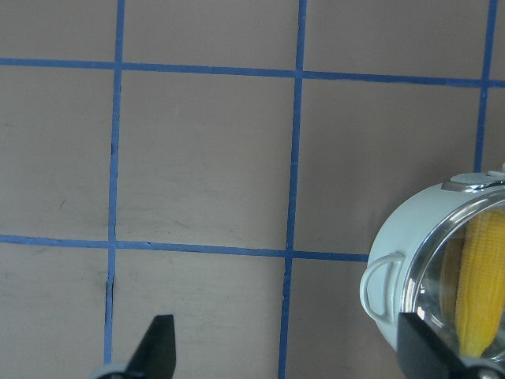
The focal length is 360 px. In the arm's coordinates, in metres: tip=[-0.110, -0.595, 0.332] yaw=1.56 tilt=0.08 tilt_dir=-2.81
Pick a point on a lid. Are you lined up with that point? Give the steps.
Lid: pixel (454, 284)
Going straight down, the gripper lands at: (270, 225)
Error right in the image ≈ 0.225 m
Error up in the image ≈ -0.069 m
Image right, in the arm's axes = (cos(yaw), sin(yaw)) = (cos(1.56), sin(1.56)) = (0.011, 1.000)
Image up, in the arm's axes = (-sin(yaw), cos(yaw)) = (-1.000, 0.011)
Move = error right * image right + error up * image up = 0.225 * (0.011, 1.000) + (-0.069) * (-1.000, 0.011) = (0.071, 0.224) m
Target = tip + move = (-0.110, -0.595) + (0.071, 0.224) = (-0.039, -0.371) m
Distance to move = sqrt(0.071^2 + 0.224^2) = 0.235 m
Lined up (within 0.02 m)? 0.235 >= 0.02, so no
